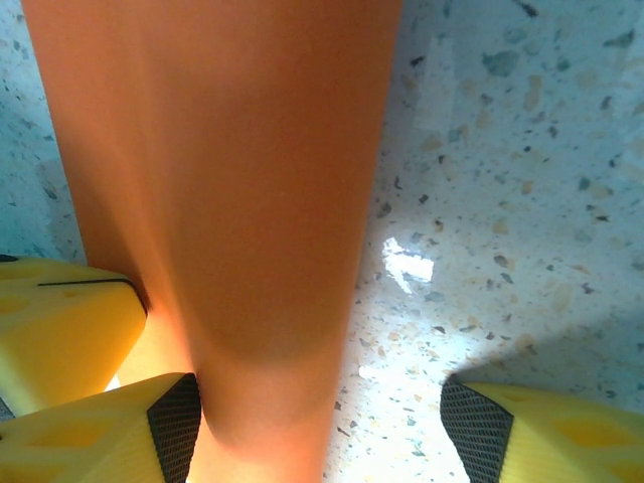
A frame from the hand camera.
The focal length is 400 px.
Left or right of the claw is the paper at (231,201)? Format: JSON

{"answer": "left"}

